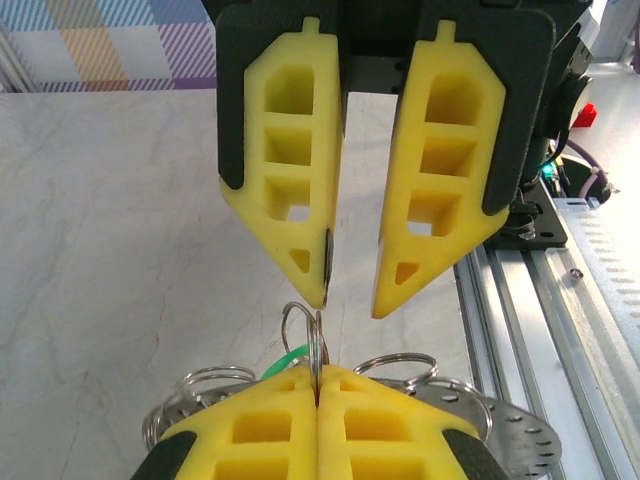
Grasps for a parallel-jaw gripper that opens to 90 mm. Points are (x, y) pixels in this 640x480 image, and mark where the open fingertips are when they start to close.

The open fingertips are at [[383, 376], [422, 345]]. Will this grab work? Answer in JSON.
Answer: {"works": false, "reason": "slips"}

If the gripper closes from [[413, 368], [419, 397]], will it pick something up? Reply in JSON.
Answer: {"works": false, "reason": "misses"}

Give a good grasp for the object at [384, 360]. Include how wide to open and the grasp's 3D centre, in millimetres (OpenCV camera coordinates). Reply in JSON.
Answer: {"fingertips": [[345, 375], [448, 365]], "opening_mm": 72, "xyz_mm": [57, 89, 271]}

